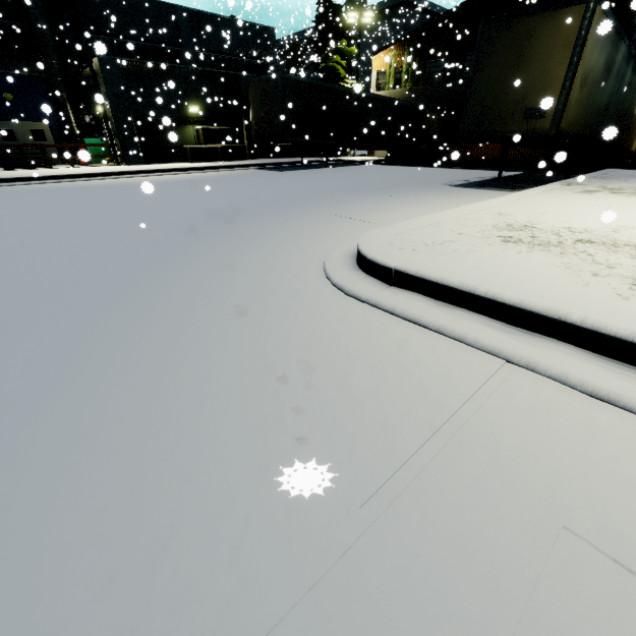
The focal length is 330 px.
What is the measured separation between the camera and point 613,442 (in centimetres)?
164

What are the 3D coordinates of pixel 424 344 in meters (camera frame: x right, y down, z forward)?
(0.80, 0.20, 2.45)

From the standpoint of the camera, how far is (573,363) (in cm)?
209

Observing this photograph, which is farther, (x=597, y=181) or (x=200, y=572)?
(x=597, y=181)

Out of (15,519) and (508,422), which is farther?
(508,422)

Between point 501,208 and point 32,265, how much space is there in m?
7.25

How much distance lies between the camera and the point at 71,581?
3.77 ft

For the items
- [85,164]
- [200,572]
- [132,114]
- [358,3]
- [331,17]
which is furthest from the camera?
[358,3]

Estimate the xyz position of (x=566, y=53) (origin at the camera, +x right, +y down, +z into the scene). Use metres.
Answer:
(5.97, -6.36, 7.82)

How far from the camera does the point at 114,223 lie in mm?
6375

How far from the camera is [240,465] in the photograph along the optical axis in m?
1.55

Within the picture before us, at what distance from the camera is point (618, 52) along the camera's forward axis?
947 cm

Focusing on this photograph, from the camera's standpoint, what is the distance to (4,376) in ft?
7.17

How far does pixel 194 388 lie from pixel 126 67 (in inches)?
886

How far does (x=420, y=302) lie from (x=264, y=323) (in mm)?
1393

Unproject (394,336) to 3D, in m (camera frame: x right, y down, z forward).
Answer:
(0.60, 0.15, 2.57)

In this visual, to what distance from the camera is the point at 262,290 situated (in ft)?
11.2

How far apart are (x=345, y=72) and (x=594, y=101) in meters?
26.3

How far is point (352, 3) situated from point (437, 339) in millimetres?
66400

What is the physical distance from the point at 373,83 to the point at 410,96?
4169 mm

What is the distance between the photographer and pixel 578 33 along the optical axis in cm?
758

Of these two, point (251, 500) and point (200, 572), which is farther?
point (251, 500)

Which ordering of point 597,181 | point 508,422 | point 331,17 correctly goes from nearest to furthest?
point 508,422 < point 597,181 < point 331,17
